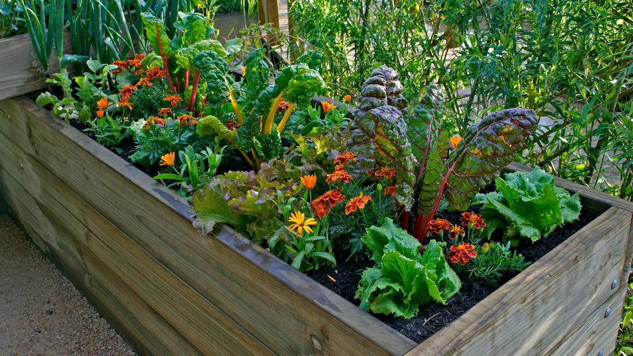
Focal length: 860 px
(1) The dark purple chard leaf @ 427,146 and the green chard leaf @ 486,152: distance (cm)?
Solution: 20.1
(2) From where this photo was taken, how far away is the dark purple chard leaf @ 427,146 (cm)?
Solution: 231.0
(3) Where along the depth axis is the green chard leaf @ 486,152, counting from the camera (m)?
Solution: 2.158
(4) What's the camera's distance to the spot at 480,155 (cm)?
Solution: 217.1
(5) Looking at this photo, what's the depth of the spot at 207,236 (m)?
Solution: 2.335
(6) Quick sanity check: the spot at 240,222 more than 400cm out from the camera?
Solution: no
